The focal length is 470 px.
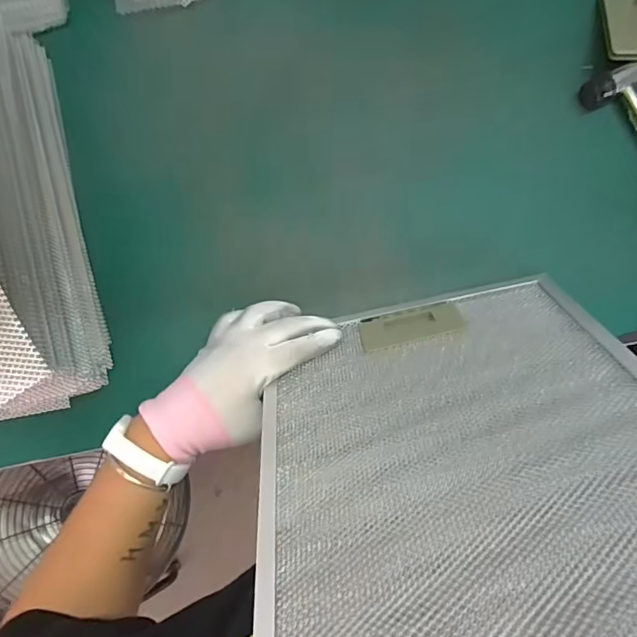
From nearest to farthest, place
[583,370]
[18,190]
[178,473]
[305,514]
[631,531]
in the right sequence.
[631,531], [305,514], [583,370], [178,473], [18,190]

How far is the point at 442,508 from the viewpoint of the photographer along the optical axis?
252 mm

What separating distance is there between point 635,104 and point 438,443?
34.6cm

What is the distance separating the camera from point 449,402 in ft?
1.041

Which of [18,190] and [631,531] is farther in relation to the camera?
[18,190]

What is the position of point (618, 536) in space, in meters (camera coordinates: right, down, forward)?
(0.142, 0.103, 0.214)

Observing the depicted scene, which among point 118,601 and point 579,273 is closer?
point 118,601

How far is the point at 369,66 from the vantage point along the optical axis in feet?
1.445

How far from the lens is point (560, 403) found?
0.956ft

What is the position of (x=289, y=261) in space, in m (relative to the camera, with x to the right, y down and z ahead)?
(-0.028, -0.055, 0.468)

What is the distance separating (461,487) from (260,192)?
12.86 inches

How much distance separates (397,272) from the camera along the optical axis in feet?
1.476

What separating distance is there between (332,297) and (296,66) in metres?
0.212

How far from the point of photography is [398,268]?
1.476 feet

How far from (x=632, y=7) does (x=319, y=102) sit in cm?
27.6

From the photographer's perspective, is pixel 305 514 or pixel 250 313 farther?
pixel 250 313

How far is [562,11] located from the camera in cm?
44.0

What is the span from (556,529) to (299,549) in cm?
13.5

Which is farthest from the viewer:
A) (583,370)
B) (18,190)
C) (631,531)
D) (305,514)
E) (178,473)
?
(18,190)

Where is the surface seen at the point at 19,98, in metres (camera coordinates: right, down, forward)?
(-0.270, -0.197, 0.441)

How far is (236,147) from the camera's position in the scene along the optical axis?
45.5cm

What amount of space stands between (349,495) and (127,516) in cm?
19.4

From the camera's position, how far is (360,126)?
0.450 metres
